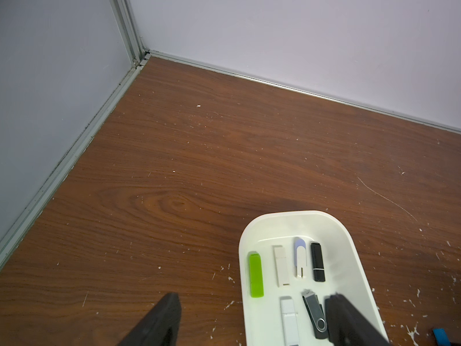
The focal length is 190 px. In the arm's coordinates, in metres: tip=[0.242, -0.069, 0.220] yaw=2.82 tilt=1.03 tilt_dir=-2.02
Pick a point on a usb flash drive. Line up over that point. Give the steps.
Usb flash drive: at (300, 257)
Going straight down, the gripper lands at: (225, 306)
Error right in the image ≈ 0.113 m
Error up in the image ≈ 0.062 m
Image right, in the arm's axes = (cos(yaw), sin(yaw)) = (cos(2.82), sin(2.82)) = (-0.949, 0.316)
Image up, in the arm's axes = (-sin(yaw), cos(yaw)) = (-0.316, -0.949)
Move = error right × image right + error up × image up = 0.113 × (-0.949, 0.316) + 0.062 × (-0.316, -0.949) = (-0.127, -0.023) m
Target = tip + move = (0.242, -0.069) + (-0.127, -0.023) = (0.115, -0.092) m
Distance to move = √((-0.127)² + (-0.023)²) = 0.129 m
Lined up before moving (within 0.02 m)? 0.129 ≥ 0.02, so no
